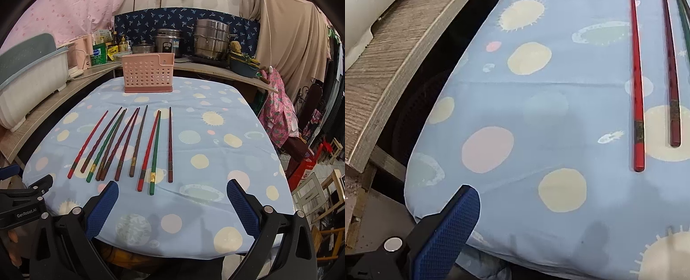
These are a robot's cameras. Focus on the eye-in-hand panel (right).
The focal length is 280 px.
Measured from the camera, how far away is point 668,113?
193 mm

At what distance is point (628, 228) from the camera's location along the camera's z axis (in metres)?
0.165

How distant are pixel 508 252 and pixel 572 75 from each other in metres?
0.165

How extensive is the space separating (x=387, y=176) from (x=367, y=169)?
2.8cm

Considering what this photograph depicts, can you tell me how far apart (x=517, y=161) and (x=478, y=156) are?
0.039 metres

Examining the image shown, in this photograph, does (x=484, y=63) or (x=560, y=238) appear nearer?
(x=560, y=238)

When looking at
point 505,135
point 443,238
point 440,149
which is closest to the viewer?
point 443,238

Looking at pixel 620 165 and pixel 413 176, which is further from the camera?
pixel 413 176

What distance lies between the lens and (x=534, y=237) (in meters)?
0.188

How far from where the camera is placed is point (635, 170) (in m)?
0.181

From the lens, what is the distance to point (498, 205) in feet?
0.689

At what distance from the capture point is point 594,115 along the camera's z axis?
0.714 ft

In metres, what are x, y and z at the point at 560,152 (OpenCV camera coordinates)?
(0.033, 0.009, 0.212)

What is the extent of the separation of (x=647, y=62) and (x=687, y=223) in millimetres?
149

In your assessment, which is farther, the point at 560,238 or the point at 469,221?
the point at 560,238

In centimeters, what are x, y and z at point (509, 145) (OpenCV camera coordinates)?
(-0.7, 0.5, 23.4)

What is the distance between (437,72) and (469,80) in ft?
1.333

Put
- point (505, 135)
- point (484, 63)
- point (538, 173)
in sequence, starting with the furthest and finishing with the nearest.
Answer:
point (484, 63) → point (505, 135) → point (538, 173)

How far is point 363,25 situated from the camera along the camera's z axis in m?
0.290

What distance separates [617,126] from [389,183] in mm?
302

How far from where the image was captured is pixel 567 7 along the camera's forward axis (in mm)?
306

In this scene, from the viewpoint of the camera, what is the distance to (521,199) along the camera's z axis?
0.205 metres

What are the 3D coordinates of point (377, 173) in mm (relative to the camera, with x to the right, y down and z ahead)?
(-186, 47, 326)
